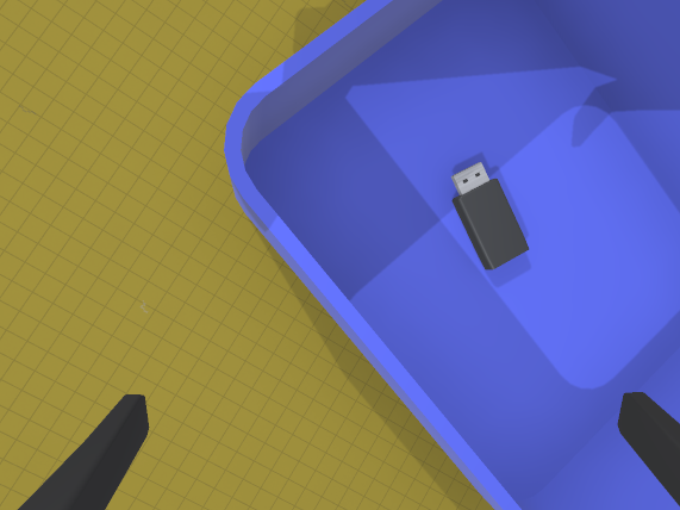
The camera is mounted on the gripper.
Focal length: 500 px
<question>How far away from the viewer does the spot at (x=490, y=240) sit? A rough figure will do.</question>
<answer>Looks like 0.21m.</answer>
<question>How far do you reckon the spot at (x=161, y=86) is from the plug @ (x=487, y=217)? A rough figure will do.</question>
<answer>About 0.14m apart.</answer>
<question>What's the camera depth reading for the bin @ (x=584, y=185)? A rough figure will do.</question>
<answer>Maybe 0.22m.</answer>
<question>Looking at this photo, what's the depth of the plug @ (x=487, y=217)? A rough figure will do.</question>
<answer>About 0.21m from the camera.</answer>
<question>Measure how far the bin @ (x=584, y=185) and the spot at (x=511, y=118) are from each other. A rough figure will do.</question>
<answer>~0.05m</answer>
<question>Camera distance of the spot at (x=199, y=267)? A rough figure will do.</question>
<answer>0.20m from the camera.</answer>
<question>dist the spot at (x=303, y=60) to the spot at (x=199, y=267)? A rough figure will do.</question>
<answer>~0.09m</answer>
<question>How far does the spot at (x=303, y=60) lie from the point of view of this shot? A rough figure will do.</question>
<answer>Its depth is about 0.14m.</answer>
